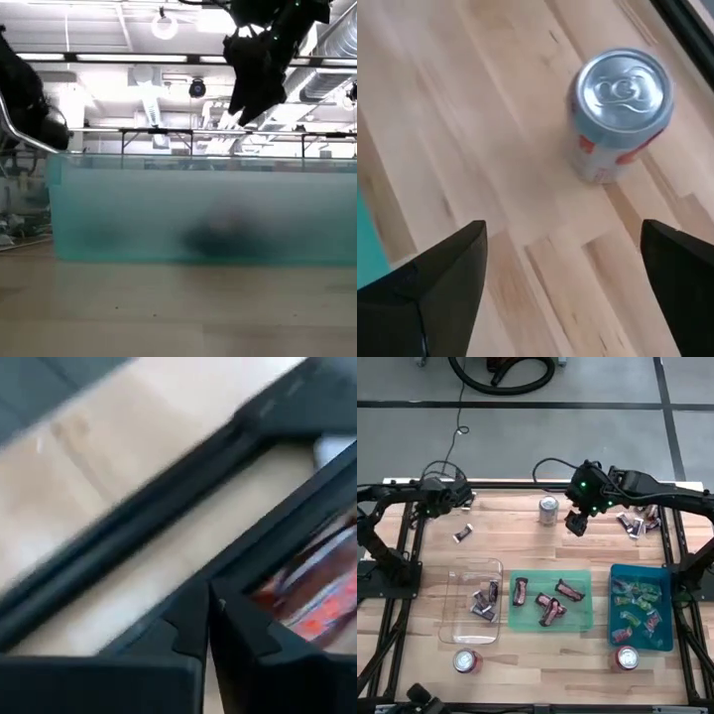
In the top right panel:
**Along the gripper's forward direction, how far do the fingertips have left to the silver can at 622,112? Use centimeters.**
8.9 cm.

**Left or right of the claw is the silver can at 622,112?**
Right.

